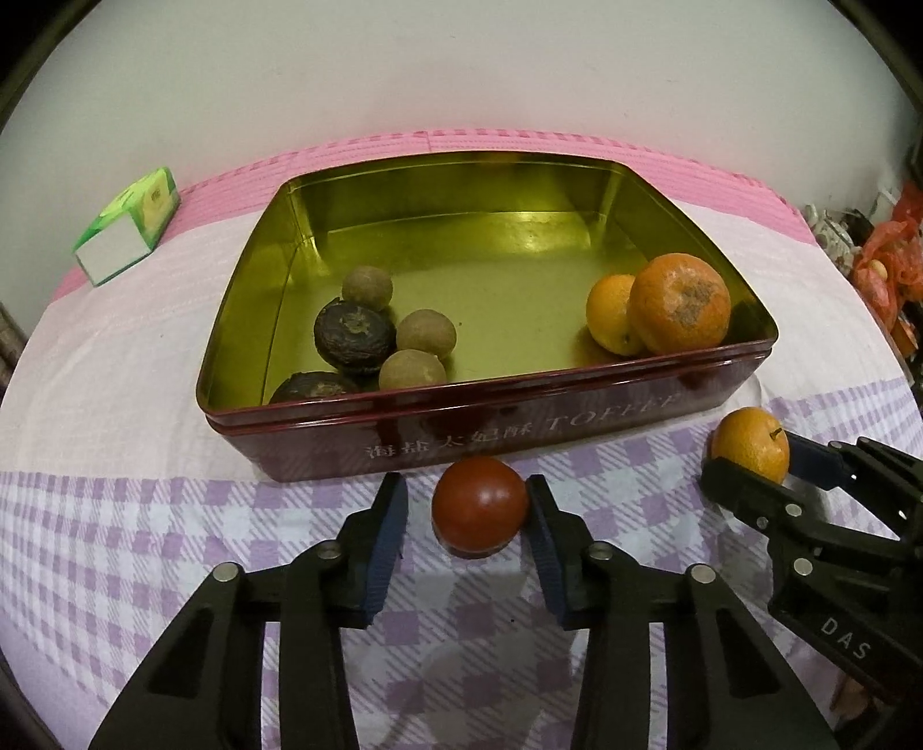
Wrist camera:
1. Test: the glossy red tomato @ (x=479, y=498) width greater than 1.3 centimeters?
yes
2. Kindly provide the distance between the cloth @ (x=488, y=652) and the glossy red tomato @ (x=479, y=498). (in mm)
~56 millimeters
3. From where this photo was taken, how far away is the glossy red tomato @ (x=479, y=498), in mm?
~102 millimeters
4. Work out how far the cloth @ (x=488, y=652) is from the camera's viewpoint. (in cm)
~9.6 centimeters
